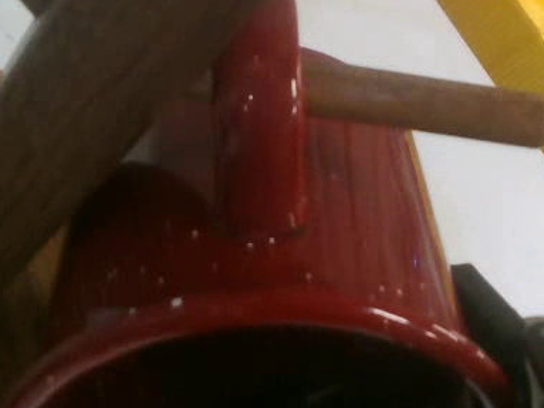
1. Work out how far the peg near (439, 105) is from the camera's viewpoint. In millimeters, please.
The depth is 139mm.
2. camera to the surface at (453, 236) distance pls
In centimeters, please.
The depth is 38.2cm.
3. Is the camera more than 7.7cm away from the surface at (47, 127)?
yes
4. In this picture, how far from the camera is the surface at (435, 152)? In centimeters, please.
Depth: 40.2cm.
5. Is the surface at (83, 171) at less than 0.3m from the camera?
yes
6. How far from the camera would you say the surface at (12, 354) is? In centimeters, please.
The depth is 23.9cm.
